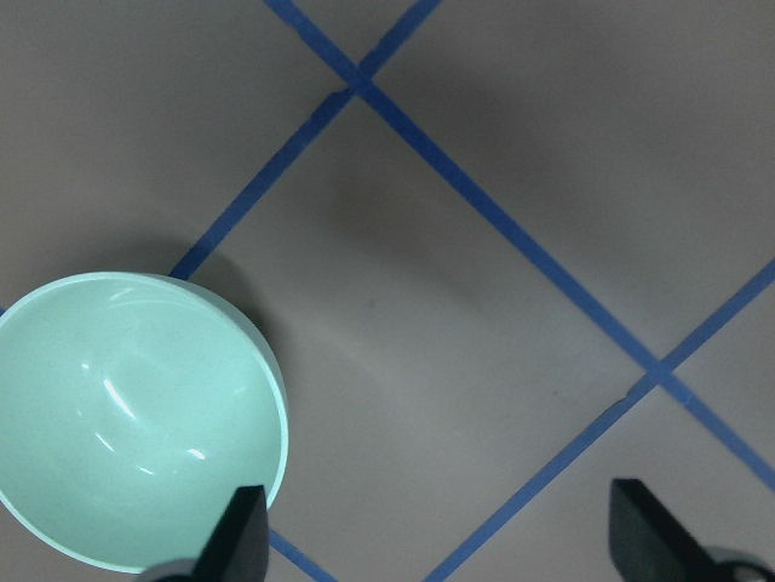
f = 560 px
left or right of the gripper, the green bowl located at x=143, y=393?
left
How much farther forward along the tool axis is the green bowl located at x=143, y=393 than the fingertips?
about 15.2 cm
